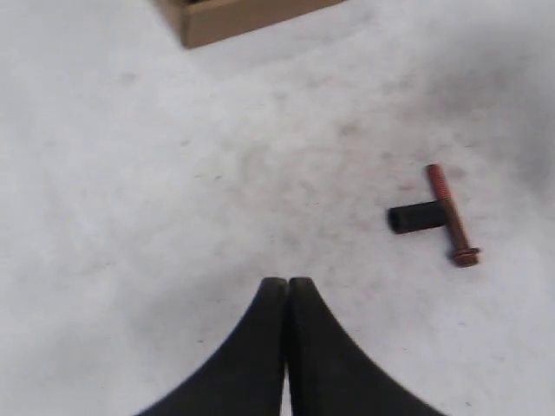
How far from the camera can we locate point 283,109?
11.76 inches

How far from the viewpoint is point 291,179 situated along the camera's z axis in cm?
28.2

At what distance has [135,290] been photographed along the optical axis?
235mm

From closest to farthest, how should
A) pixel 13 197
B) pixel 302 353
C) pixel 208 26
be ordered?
pixel 302 353 < pixel 13 197 < pixel 208 26

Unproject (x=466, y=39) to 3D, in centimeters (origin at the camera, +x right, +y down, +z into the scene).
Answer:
(16.2, -12.9, 37.1)

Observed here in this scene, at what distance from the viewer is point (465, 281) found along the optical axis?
0.287 m

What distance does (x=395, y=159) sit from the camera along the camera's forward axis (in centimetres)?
30.8

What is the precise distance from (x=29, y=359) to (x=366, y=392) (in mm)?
208

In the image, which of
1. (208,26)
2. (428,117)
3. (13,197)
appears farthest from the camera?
(428,117)

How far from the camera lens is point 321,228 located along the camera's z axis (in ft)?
0.903

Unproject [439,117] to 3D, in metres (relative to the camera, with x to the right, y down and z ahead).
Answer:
(0.124, -0.056, 0.332)

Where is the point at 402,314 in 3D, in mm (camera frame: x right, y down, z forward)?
(78, 78, 269)

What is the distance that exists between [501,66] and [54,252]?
367mm

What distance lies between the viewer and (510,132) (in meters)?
0.345

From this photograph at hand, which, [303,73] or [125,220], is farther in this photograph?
[303,73]

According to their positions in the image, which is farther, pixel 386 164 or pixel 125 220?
pixel 386 164

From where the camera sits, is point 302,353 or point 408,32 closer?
point 302,353

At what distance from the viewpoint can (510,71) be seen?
0.369m

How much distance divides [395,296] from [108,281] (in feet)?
0.562

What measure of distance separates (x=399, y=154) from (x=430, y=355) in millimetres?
135

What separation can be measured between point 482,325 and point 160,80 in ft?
0.863

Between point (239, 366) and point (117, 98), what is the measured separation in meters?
0.234

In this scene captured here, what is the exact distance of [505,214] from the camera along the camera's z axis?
31.5 centimetres
